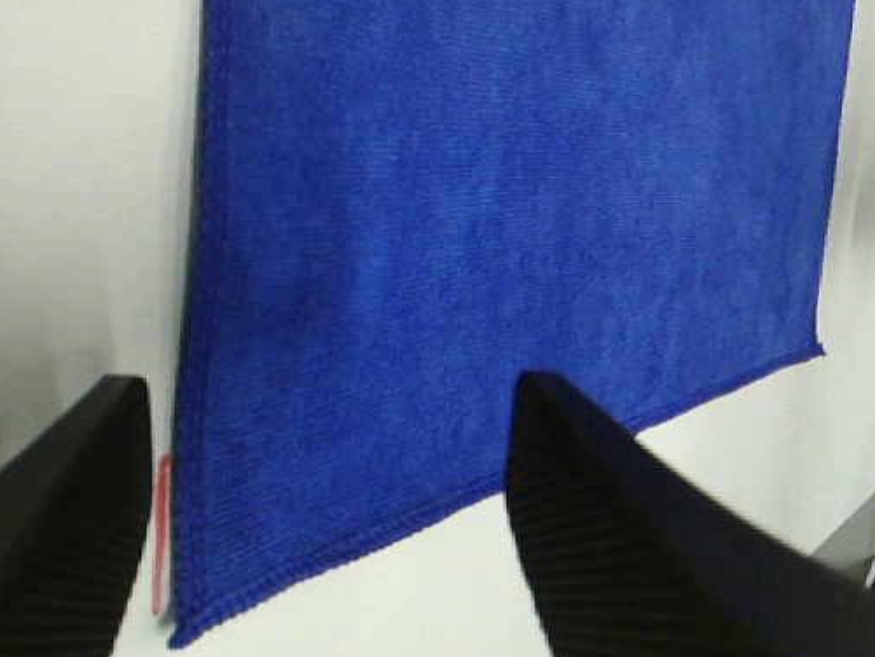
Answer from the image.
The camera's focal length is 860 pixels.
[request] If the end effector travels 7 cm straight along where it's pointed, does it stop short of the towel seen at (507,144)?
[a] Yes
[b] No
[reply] [a]
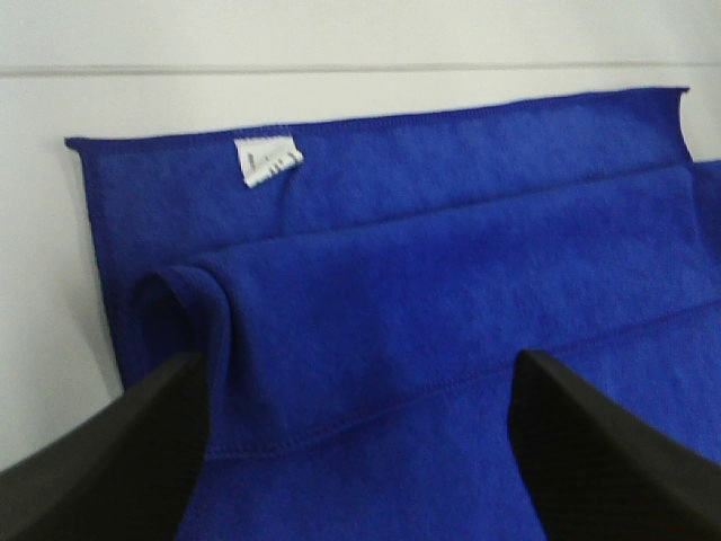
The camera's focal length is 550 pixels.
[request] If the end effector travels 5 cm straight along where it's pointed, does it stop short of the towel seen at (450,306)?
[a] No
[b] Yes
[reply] [b]
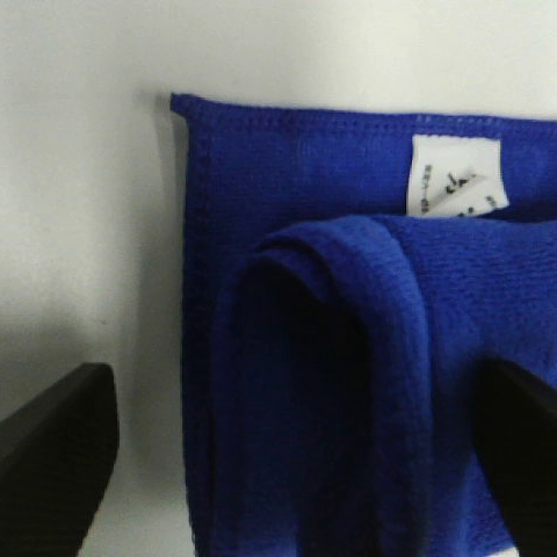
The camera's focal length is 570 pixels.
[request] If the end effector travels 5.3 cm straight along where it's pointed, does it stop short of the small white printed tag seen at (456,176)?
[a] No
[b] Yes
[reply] [a]
